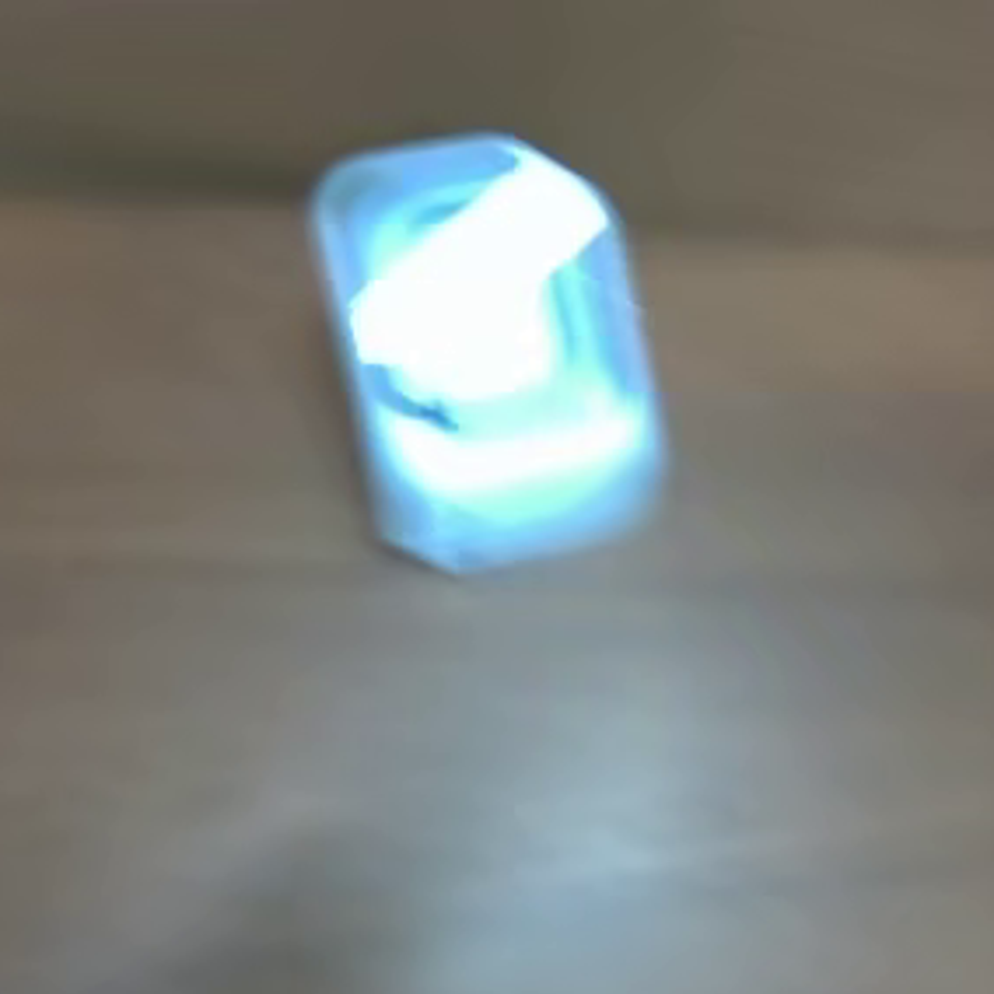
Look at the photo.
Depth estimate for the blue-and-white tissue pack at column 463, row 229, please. Roughly 0.388 metres.
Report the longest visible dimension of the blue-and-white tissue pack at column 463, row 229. Roughly 0.151 metres.
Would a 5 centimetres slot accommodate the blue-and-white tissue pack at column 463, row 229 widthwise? No.
